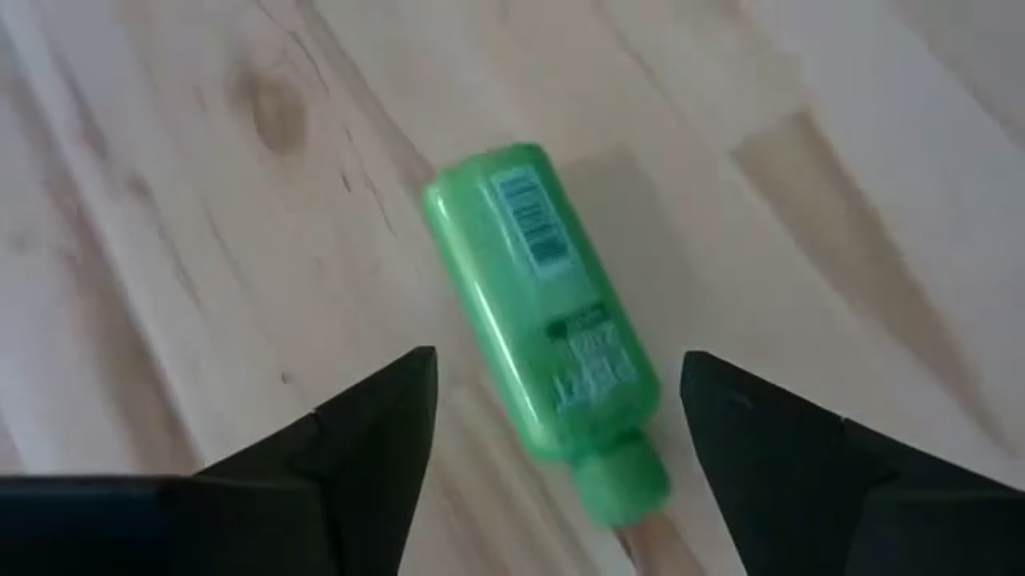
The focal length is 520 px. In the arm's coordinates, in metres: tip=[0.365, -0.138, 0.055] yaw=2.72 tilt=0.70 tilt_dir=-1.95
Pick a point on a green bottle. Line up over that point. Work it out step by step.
Green bottle: pixel (542, 304)
Where the gripper would land: (562, 391)
Gap right in the image ≈ -0.005 m
Gap up in the image ≈ 0.020 m
Image right, in the arm's axes = (cos(yaw), sin(yaw)) = (cos(2.72), sin(2.72)) = (-0.912, 0.409)
Image up, in the arm's axes = (-sin(yaw), cos(yaw)) = (-0.409, -0.912)
Move = gap right × image right + gap up × image up = -0.005 × (-0.912, 0.409) + 0.020 × (-0.409, -0.912) = (-0.004, -0.020) m
New position = tip + move = (0.365, -0.138) + (-0.004, -0.020) = (0.361, -0.158) m
Distance to move = √((-0.004)² + (-0.020)²) = 0.02040 m
Already lined up (within 0.02 m)? 0.02040 ≥ 0.02, so no
